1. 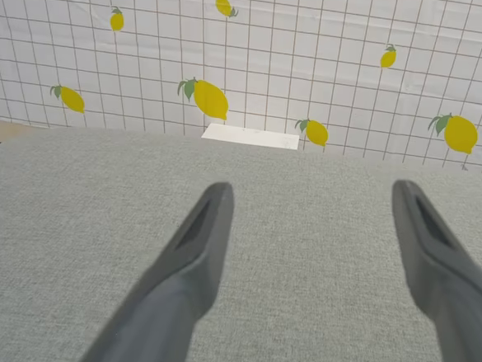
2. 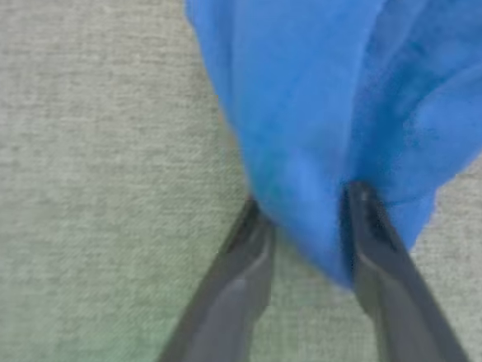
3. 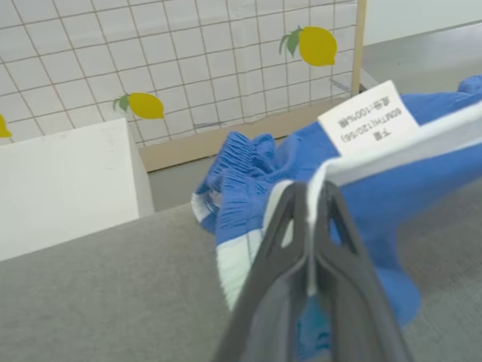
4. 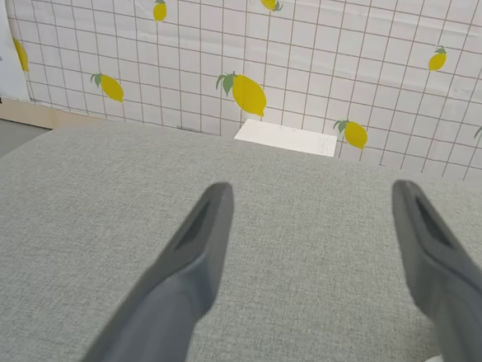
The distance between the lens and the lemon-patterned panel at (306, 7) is 0.78 metres.
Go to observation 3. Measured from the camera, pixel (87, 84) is 0.69 metres away.
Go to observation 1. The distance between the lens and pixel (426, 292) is 0.08 metres.
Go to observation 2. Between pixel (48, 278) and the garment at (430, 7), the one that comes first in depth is the garment at (430, 7).
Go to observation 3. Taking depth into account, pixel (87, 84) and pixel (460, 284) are 0.64 metres apart.
